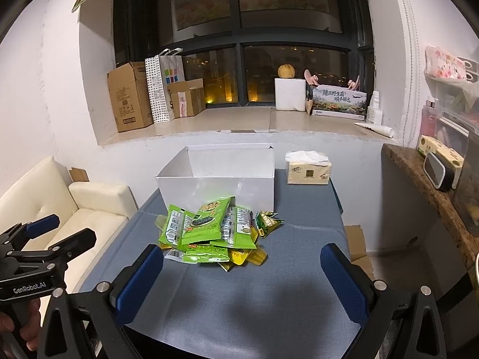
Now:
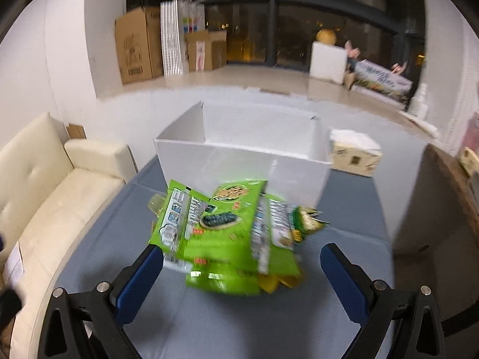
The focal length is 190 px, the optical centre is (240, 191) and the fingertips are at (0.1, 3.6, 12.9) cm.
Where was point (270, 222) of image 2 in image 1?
[236, 221]
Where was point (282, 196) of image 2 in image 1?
[247, 206]
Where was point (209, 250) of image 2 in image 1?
[196, 238]
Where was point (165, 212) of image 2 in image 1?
[168, 223]
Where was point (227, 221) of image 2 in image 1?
[207, 221]
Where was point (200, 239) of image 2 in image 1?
[190, 232]
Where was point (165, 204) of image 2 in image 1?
[167, 219]
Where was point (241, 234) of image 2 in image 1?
[215, 225]
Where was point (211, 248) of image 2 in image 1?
[197, 236]
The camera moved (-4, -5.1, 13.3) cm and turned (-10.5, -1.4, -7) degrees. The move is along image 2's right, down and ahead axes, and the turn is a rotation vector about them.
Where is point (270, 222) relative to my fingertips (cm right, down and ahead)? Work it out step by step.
Match in image 1: (236, 221)
Lens distortion: small
With the camera's turn undone = (236, 221) rotated by (10.5, 1.4, 7) degrees = (239, 186)
Disparity in y = 186 - 222 = -36 px
Pixels from centre = 186 - 191 = -5 px
Depth = (focal length * move down - pixels from centre * move ahead) / disparity = (190 * (-5.1) - (-5) * 13.3) / (-36) = (-969 - (-66.5)) / (-36) = -902.5 / (-36) = 25.1 cm
Right of the camera = (x - centre x) * depth / focal length = (270 - 240) * 25.1 / 190 = 4.0 cm
Down from the camera = (y - centre y) * depth / focal length = (222 - 191) * 25.1 / 190 = 4.1 cm
From the fingertips = (right, down, depth) - fingertips = (4.0, 4.1, 25.1) - (0.1, 3.6, 12.9) = (3.9, 0.5, 12.2) cm
Is that point where the fingertips would close? no
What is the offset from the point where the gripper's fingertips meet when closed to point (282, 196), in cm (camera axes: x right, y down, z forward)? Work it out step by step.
Match in image 1: (247, 206)
Lens distortion: small
With the camera's turn undone = (247, 206) rotated by (10.5, 1.4, 7) degrees = (252, 172)
Disparity in x = 252 - 282 = -30 px
Pixels from centre = 252 - 240 = 12 px
Depth = (focal length * move right - pixels from centre * move ahead) / disparity = (190 * (-4) - 12 * 13.3) / (-30) = (-760 - 159.6) / (-30) = -919.6 / (-30) = 30.7 cm
Right of the camera ~ 6.9 cm
Down from the camera ~ 0.7 cm
From the fingertips = (right, down, depth) - fingertips = (6.9, 0.7, 30.7) - (0.1, 3.6, 12.9) = (6.8, -2.9, 17.8) cm
Is that point where the fingertips would close? no
